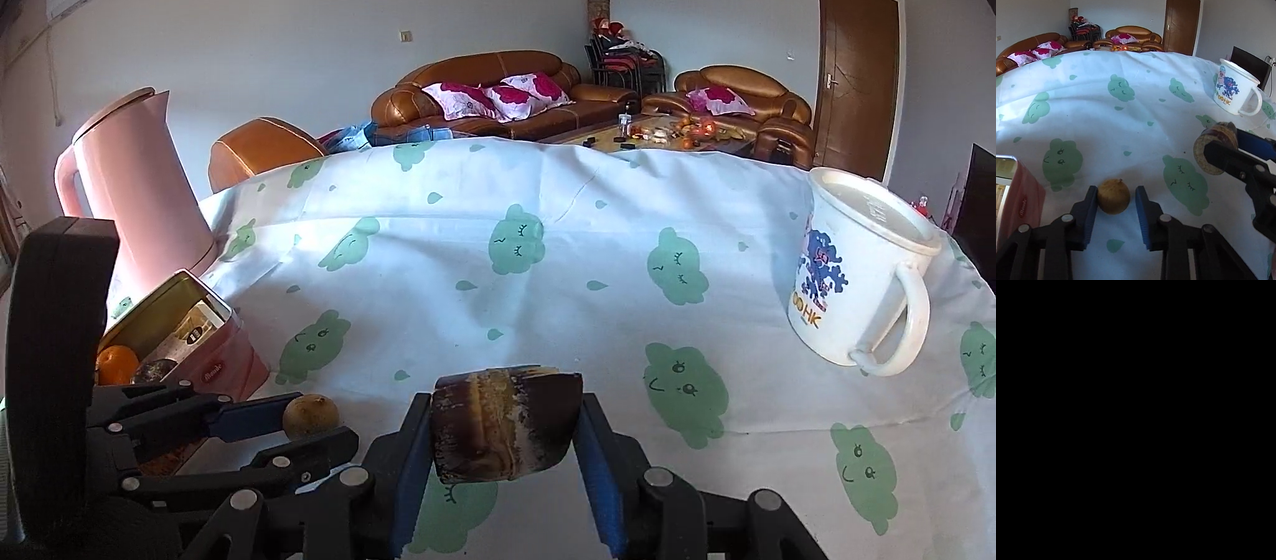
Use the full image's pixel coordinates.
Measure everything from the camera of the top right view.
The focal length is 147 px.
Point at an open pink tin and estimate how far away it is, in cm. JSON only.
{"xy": [1021, 200], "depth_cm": 8.5}
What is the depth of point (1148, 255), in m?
0.092
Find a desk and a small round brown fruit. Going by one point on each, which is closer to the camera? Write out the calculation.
Desk: pixel (1096, 124), depth ≈ 18.4 cm
Small round brown fruit: pixel (1113, 196), depth ≈ 10.2 cm
Compare the depths: 10.2 < 18.4
Closer: small round brown fruit
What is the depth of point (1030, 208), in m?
0.095
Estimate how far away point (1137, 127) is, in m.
0.180
